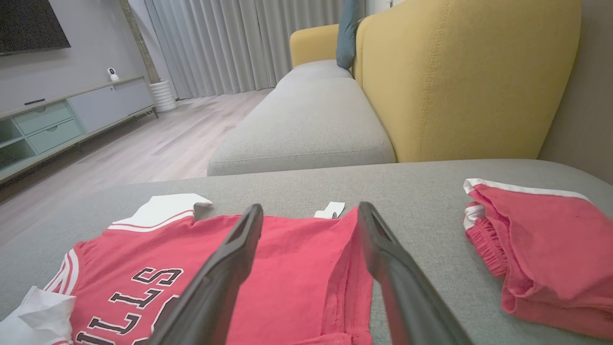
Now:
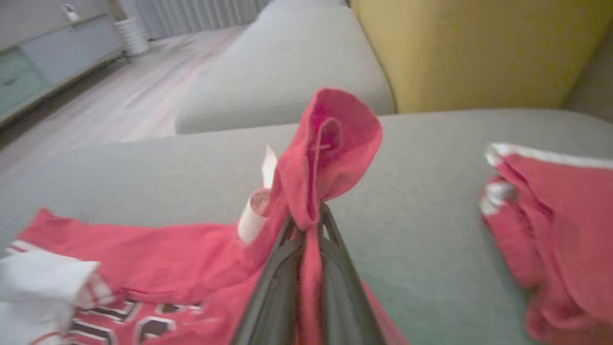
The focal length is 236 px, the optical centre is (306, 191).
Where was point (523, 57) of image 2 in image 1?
[497, 119]
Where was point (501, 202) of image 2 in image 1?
[475, 218]
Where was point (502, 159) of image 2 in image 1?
[473, 188]
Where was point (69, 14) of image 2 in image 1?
[111, 76]
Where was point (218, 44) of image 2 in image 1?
[238, 105]
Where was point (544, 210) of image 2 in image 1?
[503, 220]
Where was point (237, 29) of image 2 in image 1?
[255, 93]
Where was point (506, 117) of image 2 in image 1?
[487, 164]
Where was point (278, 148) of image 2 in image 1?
[303, 185]
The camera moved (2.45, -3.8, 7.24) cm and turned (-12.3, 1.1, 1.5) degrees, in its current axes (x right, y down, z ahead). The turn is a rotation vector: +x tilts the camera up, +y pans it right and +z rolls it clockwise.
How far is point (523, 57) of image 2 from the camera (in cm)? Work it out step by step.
In image 1: (497, 119)
Lens distortion: too large to triangulate
Depth ≈ 38.1 cm
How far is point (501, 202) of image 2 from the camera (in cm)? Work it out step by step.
In image 1: (475, 218)
Lens distortion: small
Corrected for the turn = (475, 218) rotated by (12.3, -1.1, -1.5) degrees = (468, 163)
Parallax in y = 163 − 202 = -39 px
Pixels from centre = 163 − 191 = -28 px
Depth = (focal length × move down − pixels from centre × move ahead) ÷ parallax = (236 × (-3.8) − (-28) × 7.24) ÷ (-39) = (-896.8 − (-202.72)) ÷ (-39) = -694.08 ÷ (-39) = 17.8 cm
